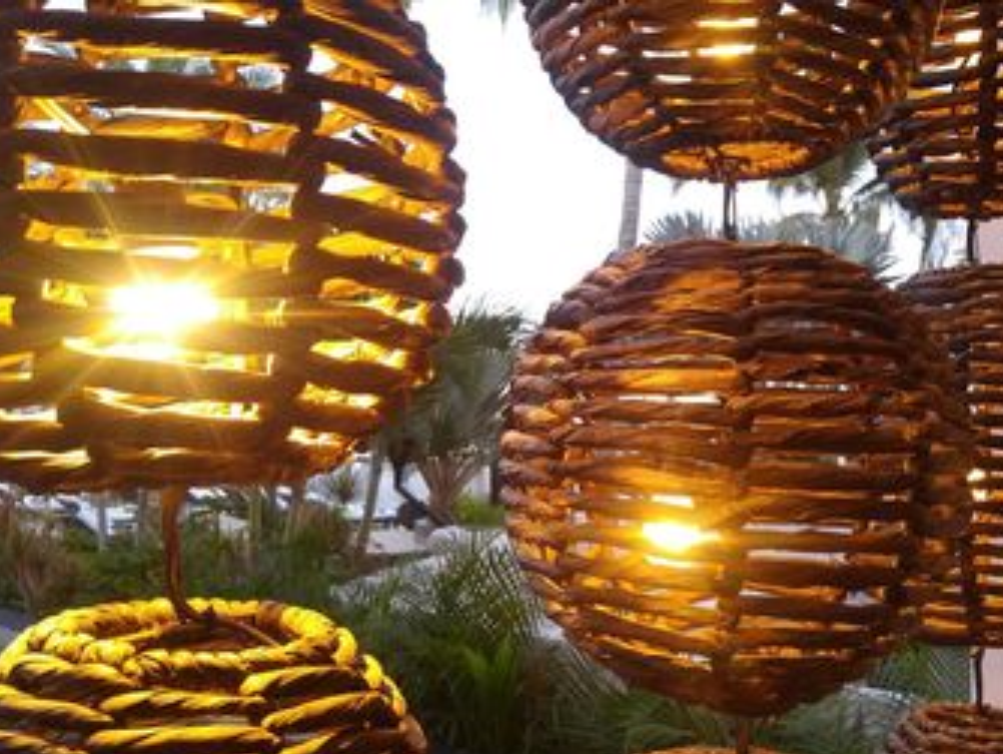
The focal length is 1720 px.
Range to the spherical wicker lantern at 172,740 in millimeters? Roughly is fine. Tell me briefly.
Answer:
941 mm or so.
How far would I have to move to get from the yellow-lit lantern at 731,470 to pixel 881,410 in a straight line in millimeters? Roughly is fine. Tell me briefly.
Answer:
~100 mm
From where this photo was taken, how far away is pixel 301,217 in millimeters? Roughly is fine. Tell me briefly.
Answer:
Around 945 mm.
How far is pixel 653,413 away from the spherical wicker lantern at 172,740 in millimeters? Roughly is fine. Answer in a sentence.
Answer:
It's about 336 mm.
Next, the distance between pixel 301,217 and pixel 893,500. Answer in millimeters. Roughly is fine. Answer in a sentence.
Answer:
My estimate is 394 mm.
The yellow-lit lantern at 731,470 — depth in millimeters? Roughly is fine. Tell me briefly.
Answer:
Roughly 1028 mm from the viewpoint.
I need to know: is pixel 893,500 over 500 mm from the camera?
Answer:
Yes
